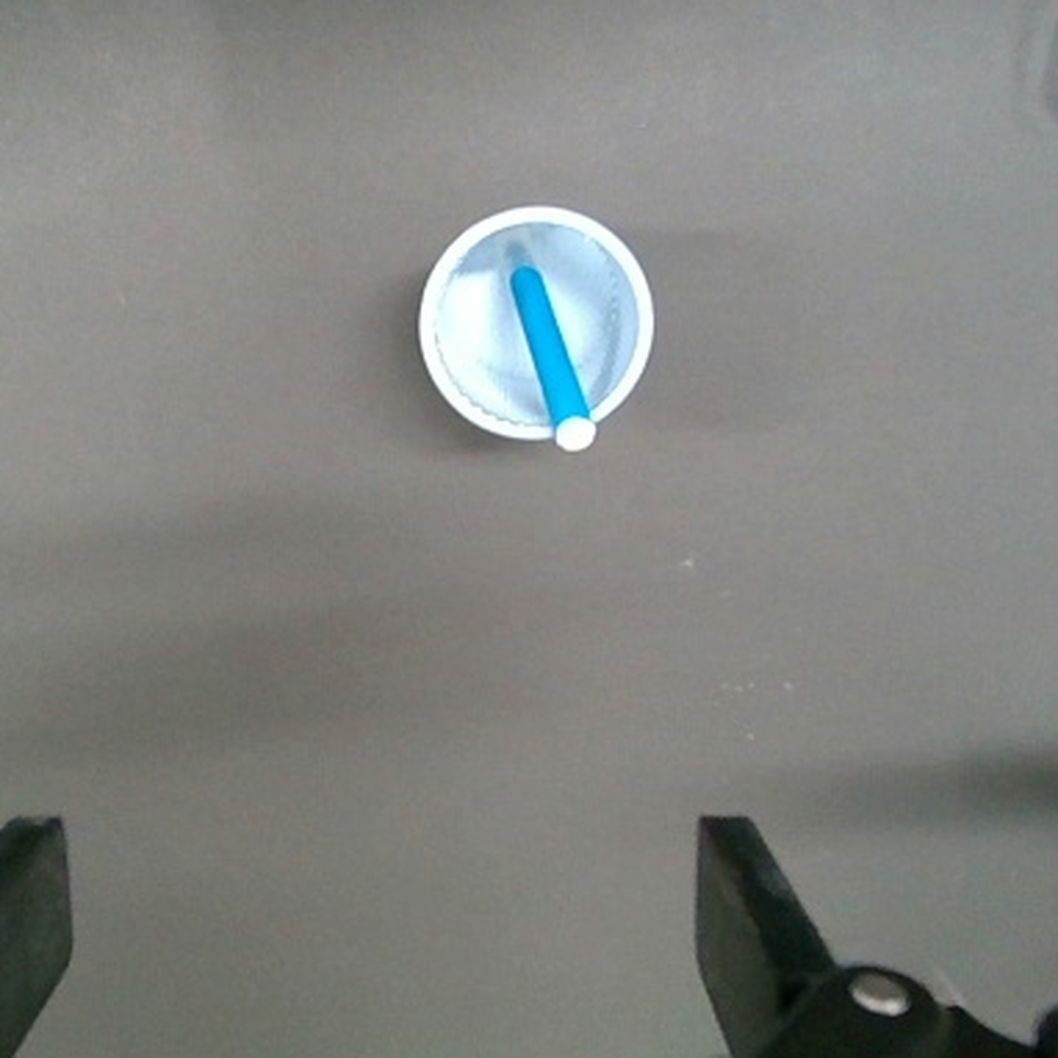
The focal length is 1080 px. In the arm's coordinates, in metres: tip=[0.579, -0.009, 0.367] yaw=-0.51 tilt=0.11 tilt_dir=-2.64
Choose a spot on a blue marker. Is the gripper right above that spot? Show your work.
Blue marker: pixel (569, 411)
Spot straight below the gripper: (447, 438)
Offset right in the picture ≈ 0.051 m
Offset up in the picture ≈ 0.031 m
Picture right, in the arm's axes = (cos(yaw), sin(yaw)) = (cos(-0.51), sin(-0.51)) = (0.873, -0.488)
Picture up, in the arm's axes = (-sin(yaw), cos(yaw)) = (0.488, 0.873)
Move = offset right * picture right + offset up * picture up = 0.051 * (0.873, -0.488) + 0.031 * (0.488, 0.873) = (0.060, 0.002) m
Target = tip + move = (0.579, -0.009) + (0.060, 0.002) = (0.639, -0.007) m
Distance to move = sqrt(0.060^2 + 0.002^2) = 0.060 m
Lined up (within 0.02 m)? 0.060 >= 0.02, so no
